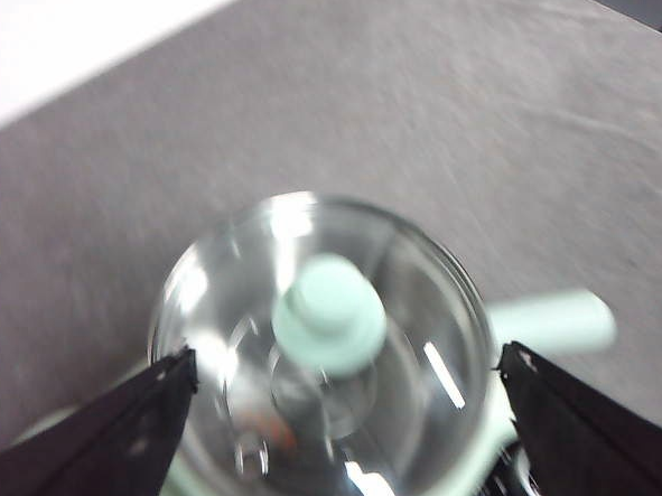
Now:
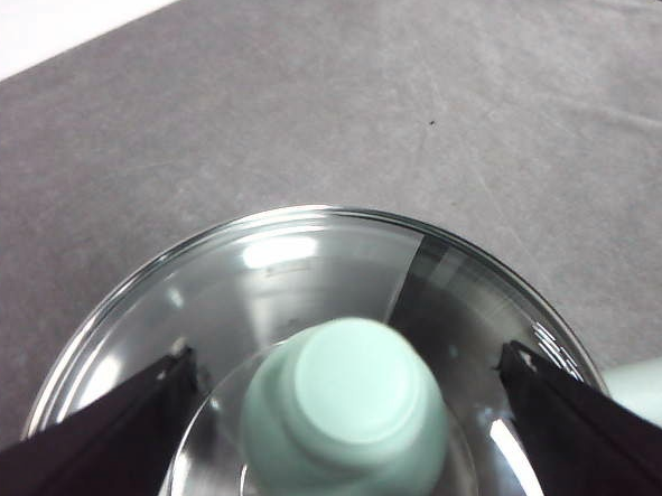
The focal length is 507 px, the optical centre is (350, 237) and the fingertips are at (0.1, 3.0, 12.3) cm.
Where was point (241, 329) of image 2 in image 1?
[268, 277]
